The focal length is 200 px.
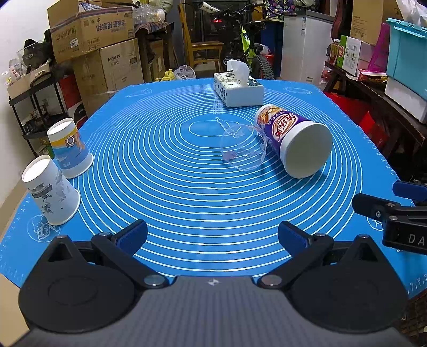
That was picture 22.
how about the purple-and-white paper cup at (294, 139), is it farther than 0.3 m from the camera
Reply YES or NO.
NO
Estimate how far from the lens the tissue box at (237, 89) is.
about 0.391 m
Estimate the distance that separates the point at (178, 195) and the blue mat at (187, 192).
about 0.012 m
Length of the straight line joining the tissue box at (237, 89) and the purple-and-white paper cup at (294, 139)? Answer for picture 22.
about 0.228 m
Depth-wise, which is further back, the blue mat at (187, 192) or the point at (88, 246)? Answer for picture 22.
the blue mat at (187, 192)
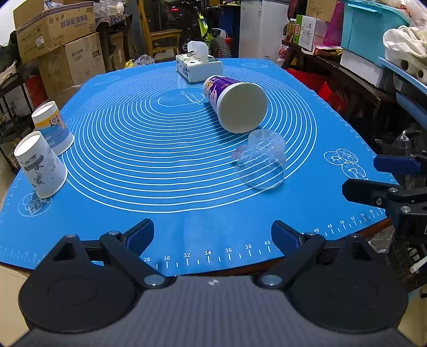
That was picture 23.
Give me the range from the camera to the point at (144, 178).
about 0.236 m
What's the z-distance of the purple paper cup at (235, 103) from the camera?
about 0.263 m
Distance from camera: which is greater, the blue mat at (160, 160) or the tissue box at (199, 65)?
the tissue box
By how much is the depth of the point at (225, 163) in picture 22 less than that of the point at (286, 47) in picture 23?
0.858 m
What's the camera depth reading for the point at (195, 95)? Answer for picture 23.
about 0.397 m
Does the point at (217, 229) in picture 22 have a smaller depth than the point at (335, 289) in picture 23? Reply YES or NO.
NO
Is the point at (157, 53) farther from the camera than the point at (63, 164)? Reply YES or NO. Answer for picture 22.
YES
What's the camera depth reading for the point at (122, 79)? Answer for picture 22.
about 0.957 m
